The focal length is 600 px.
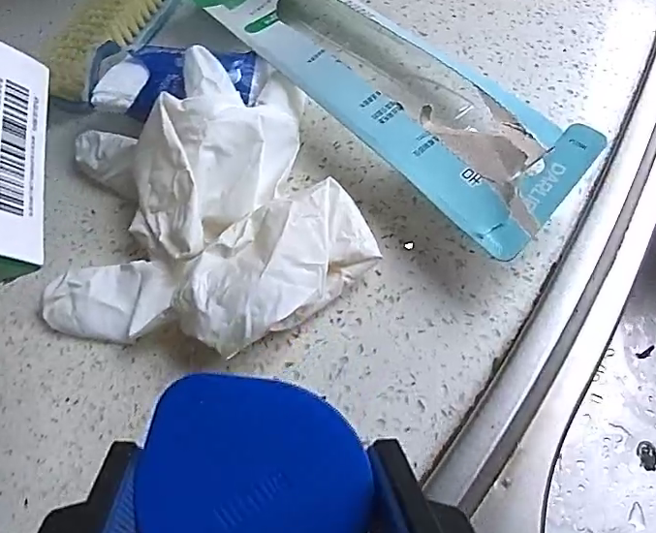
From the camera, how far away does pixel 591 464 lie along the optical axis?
0.34 meters

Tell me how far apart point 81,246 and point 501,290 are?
0.17 metres

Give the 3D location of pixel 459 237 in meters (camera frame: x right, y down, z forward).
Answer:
(0.051, -0.011, 0.220)

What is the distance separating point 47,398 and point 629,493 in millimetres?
354

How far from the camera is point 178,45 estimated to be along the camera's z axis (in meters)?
0.28

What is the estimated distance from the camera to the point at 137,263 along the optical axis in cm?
21.7

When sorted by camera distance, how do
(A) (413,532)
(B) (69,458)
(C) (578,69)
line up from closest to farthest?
(A) (413,532) < (B) (69,458) < (C) (578,69)

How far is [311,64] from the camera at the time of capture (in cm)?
23.7

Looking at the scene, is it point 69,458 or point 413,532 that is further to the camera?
point 69,458

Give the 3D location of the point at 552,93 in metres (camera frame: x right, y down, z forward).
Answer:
(0.106, -0.081, 0.250)

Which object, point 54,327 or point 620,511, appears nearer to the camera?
point 54,327

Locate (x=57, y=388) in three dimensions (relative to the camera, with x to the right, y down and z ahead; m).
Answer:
(-0.105, 0.047, 0.207)

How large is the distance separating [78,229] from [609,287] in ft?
0.72

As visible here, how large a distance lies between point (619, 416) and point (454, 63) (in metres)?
0.27

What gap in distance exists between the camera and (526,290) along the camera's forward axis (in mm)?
208

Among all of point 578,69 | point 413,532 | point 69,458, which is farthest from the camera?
point 578,69

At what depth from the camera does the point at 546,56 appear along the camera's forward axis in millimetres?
261

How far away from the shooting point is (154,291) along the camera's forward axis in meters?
0.21

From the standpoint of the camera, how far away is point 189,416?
9.7 cm

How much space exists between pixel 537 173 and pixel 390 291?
6.9 centimetres

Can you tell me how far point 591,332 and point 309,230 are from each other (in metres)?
0.11

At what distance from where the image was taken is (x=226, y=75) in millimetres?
227

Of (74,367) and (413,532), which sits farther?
(74,367)
